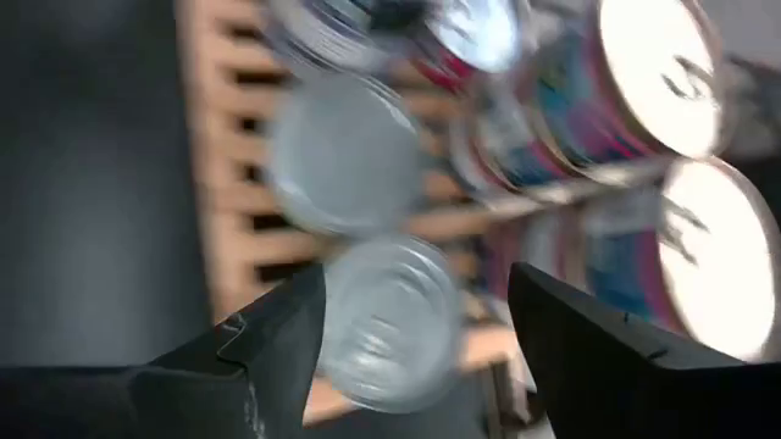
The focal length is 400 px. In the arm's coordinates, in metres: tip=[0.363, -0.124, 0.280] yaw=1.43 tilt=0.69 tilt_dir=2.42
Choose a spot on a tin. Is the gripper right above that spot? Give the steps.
Tin: at (470, 42)
Spot straight below the gripper: (270, 294)
Offset right in the picture ≈ 0.082 m
Offset up in the picture ≈ 0.153 m
Picture right, in the arm's axes = (cos(yaw), sin(yaw)) = (cos(1.43), sin(1.43)) = (0.140, 0.990)
Picture up, in the arm's axes = (-sin(yaw), cos(yaw)) = (-0.990, 0.140)
Move = offset right × picture right + offset up × picture up = 0.082 × (0.140, 0.990) + 0.153 × (-0.990, 0.140) = (-0.140, 0.103) m
Goal = tip + move = (0.363, -0.124) + (-0.140, 0.103) = (0.223, -0.021) m
Distance to move = √((-0.140)² + 0.103²) = 0.174 m
Lined up (within 0.02 m)? 0.174 ≥ 0.02, so no
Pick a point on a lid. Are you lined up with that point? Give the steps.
Lid: at (345, 164)
Spot straight below the gripper: (270, 294)
Offset right in the picture ≈ 0.004 m
Offset up in the picture ≈ 0.062 m
Picture right, in the arm's axes = (cos(yaw), sin(yaw)) = (cos(1.43), sin(1.43)) = (0.140, 0.990)
Picture up, in the arm's axes = (-sin(yaw), cos(yaw)) = (-0.990, 0.140)
Move = offset right × picture right + offset up × picture up = 0.004 × (0.140, 0.990) + 0.062 × (-0.990, 0.140) = (-0.061, 0.013) m
Goal = tip + move = (0.363, -0.124) + (-0.061, 0.013) = (0.302, -0.111) m
Distance to move = √((-0.061)² + 0.013²) = 0.062 m
Lined up (within 0.02 m)? 0.062 ≥ 0.02, so no
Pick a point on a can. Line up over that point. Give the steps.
Can: at (627, 95)
Spot straight below the gripper: (270, 294)
Offset right in the picture ≈ 0.093 m
Offset up in the picture ≈ 0.077 m
Picture right, in the arm's axes = (cos(yaw), sin(yaw)) = (cos(1.43), sin(1.43)) = (0.140, 0.990)
Picture up, in the arm's axes = (-sin(yaw), cos(yaw)) = (-0.990, 0.140)
Move = offset right × picture right + offset up × picture up = 0.093 × (0.140, 0.990) + 0.077 × (-0.990, 0.140) = (-0.063, 0.103) m
Goal = tip + move = (0.363, -0.124) + (-0.063, 0.103) = (0.300, -0.021) m
Distance to move = √((-0.063)² + 0.103²) = 0.121 m
Lined up before moving (within 0.02 m)? 0.121 ≥ 0.02, so no
